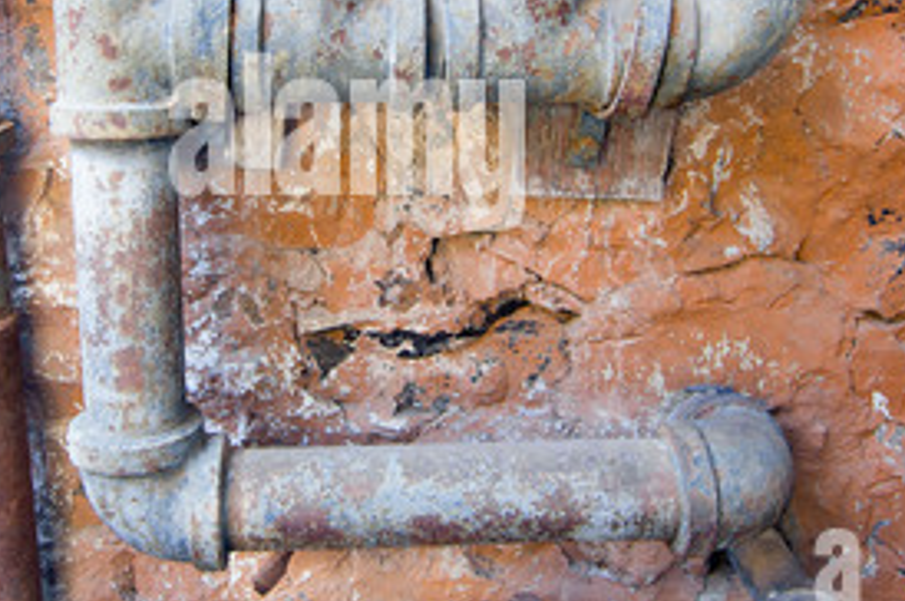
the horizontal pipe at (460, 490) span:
43.2 centimetres
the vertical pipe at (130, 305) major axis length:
20.2 centimetres
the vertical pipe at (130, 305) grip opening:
6.1 centimetres
